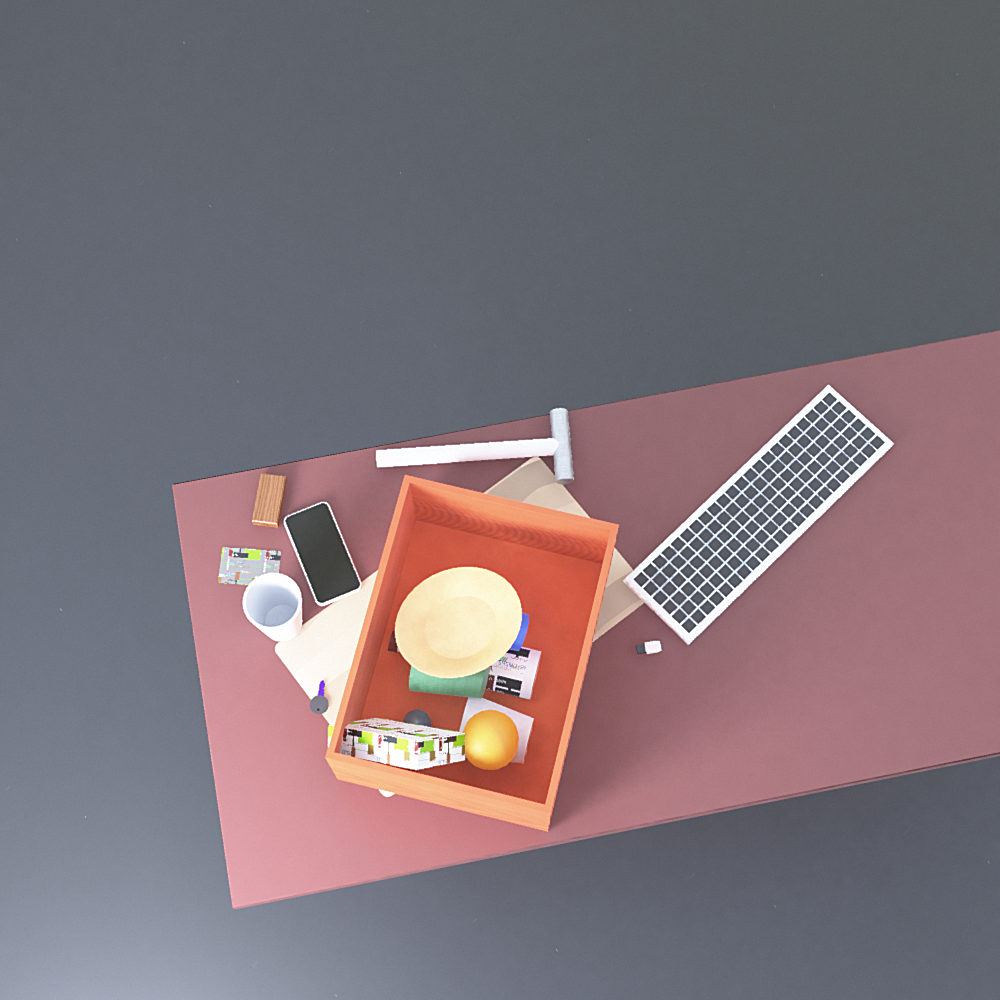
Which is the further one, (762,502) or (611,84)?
(611,84)

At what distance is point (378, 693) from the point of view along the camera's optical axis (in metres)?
2.403

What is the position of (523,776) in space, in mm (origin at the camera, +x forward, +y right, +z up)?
(2364, 33, -384)

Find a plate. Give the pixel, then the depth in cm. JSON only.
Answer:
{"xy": [458, 622], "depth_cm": 230.0}

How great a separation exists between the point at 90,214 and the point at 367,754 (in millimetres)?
1659

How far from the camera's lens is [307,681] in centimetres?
241.2

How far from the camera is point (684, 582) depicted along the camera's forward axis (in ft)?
8.009

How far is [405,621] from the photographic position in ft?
7.564

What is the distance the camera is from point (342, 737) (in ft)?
7.395

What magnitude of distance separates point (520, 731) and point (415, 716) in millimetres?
152

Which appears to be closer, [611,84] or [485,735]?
[485,735]

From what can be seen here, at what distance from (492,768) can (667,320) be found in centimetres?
137.0

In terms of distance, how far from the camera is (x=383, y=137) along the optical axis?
3501mm

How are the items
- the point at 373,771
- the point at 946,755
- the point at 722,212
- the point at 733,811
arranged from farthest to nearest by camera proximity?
the point at 722,212 > the point at 733,811 > the point at 946,755 > the point at 373,771

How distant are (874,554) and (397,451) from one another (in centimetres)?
71.0

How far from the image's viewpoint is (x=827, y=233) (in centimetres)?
342.5

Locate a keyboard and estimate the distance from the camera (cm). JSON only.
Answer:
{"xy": [757, 514], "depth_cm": 247.4}

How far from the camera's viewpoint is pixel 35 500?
3.253 metres

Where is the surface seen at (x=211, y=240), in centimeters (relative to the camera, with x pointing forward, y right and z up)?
(342.8, -58.1, 52.2)
